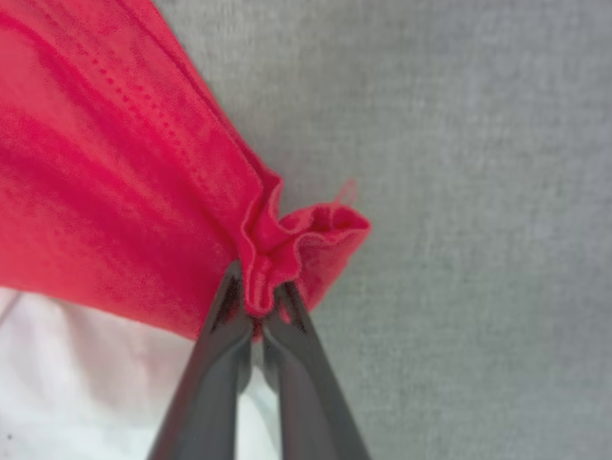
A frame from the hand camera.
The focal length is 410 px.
Question: What is the distance between the camera and the surface at (x=299, y=51)? Give it in cm.
Answer: 10.4 cm

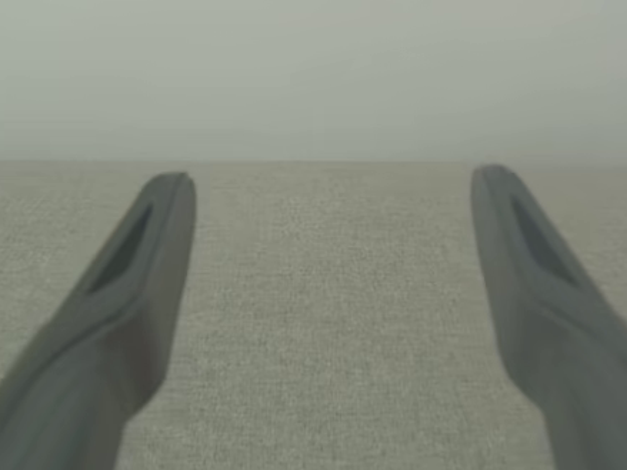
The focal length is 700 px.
Question: What is the distance between the camera and the surface at (x=304, y=252)? Give it in cm.
Answer: 37.7 cm

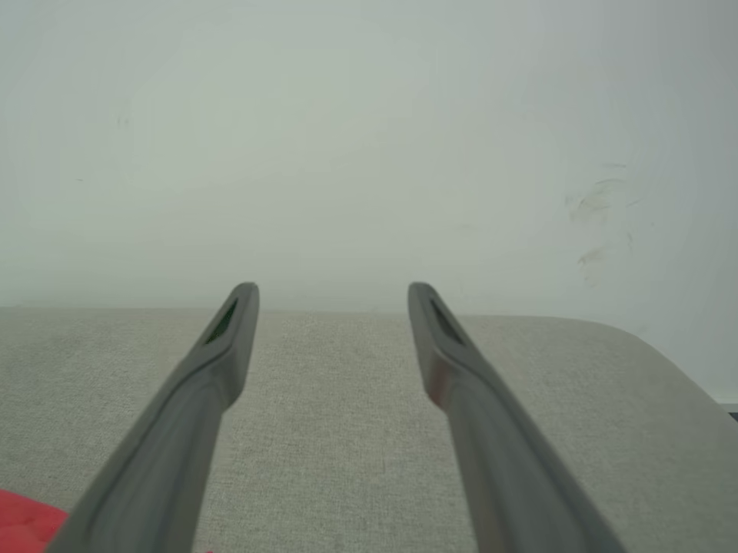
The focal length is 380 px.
Question: What is the distance between the camera and the surface at (x=655, y=424)? Give it in cm.
Answer: 34.1 cm

